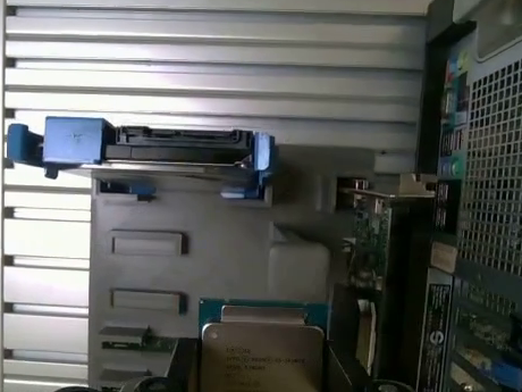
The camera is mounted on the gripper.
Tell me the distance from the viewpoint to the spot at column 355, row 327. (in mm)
280 mm.
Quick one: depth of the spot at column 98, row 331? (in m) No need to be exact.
0.34 m.
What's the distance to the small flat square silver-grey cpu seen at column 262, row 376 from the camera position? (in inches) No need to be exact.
5 in.
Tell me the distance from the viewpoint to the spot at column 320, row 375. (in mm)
136 mm.
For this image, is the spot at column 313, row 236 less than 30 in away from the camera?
Yes.
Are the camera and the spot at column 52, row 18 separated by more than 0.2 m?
Yes.
